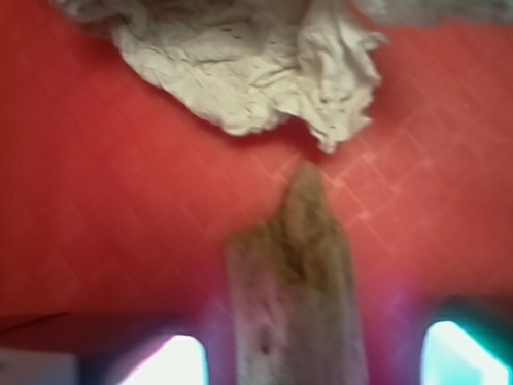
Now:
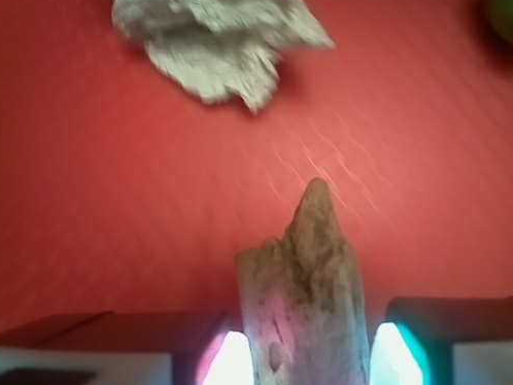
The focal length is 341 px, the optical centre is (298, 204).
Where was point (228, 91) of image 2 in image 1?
[280, 119]
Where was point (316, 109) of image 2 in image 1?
[433, 144]
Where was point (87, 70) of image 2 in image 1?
[18, 87]
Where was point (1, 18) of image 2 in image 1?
out of view
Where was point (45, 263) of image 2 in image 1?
out of view
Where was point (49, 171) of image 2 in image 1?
out of view
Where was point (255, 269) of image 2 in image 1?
moved
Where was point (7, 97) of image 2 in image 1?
out of view
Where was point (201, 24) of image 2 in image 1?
out of view
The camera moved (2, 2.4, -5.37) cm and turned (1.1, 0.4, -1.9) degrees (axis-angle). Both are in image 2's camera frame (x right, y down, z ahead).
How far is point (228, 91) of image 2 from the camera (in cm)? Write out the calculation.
In image 1: (280, 119)
Lens distortion: small
Corrected for the turn = (280, 119) rotated by (-1.1, -0.4, 1.9) degrees = (280, 125)
Shift in x = 280 - 228 = 52 px
Pixels from centre = 280 - 298 = -18 px
Depth = (focal length * move right - pixels from centre * move ahead) / shift = (341 * 2 - (-18) * (-5.37)) / 52 = (682 - 96.66) / 52 = 585.34 / 52 = 11.3 cm
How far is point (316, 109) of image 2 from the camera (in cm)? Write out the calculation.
In image 1: (433, 144)
Lens distortion: small
Corrected for the turn = (433, 144) rotated by (-1.1, -0.4, 1.9) degrees = (432, 155)
Shift in x = 432 - 316 = 116 px
Pixels from centre = 432 - 298 = 134 px
Depth = (focal length * move right - pixels from centre * move ahead) / shift = (341 * 2 - 134 * (-5.37)) / 116 = (682 - (-719.58)) / 116 = 1401.58 / 116 = 12.1 cm
